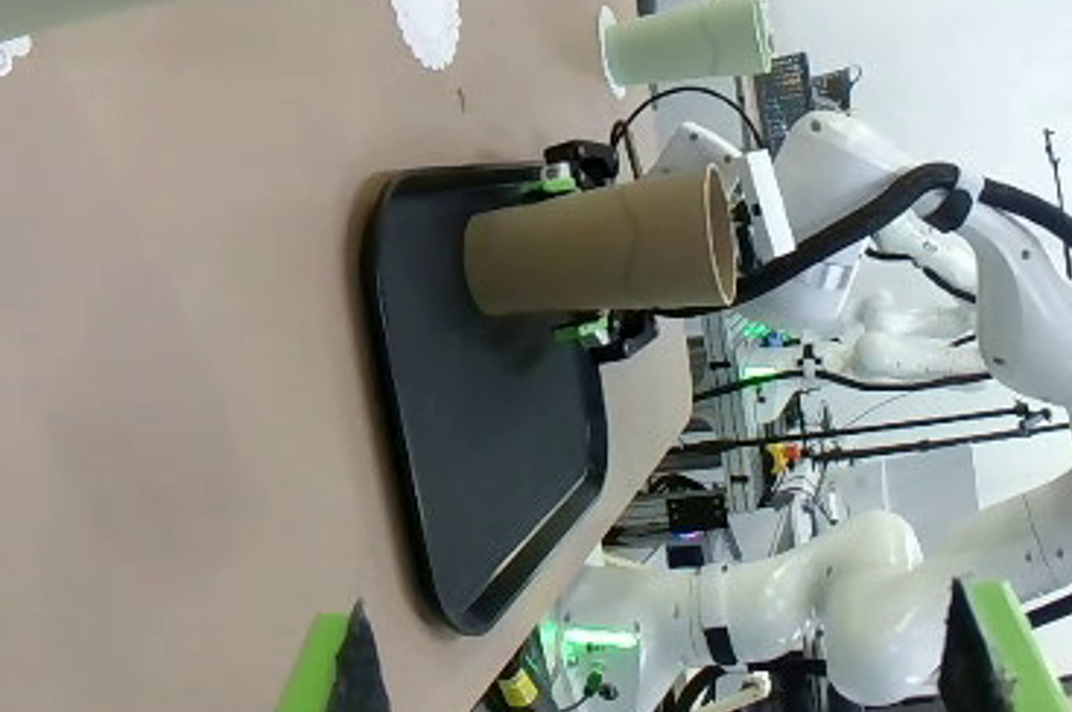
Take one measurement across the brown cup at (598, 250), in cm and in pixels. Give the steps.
Actual size ≈ 6.9 cm
Edge pixels: (589, 191), (608, 307)
Apparent size = sqrt((608 - 589)^2 + (307 - 191)^2) = 118 px
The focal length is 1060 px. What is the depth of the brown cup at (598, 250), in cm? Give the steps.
Depth = focal length * actual size / apparent size = 1060 * 6.9 / 118 = 62.0 cm
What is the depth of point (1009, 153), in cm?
362.3
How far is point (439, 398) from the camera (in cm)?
57.9
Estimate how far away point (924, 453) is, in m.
2.782
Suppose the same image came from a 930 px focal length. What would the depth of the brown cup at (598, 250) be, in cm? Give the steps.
Depth = focal length * actual size / apparent size = 930 * 6.9 / 118 = 54.4 cm
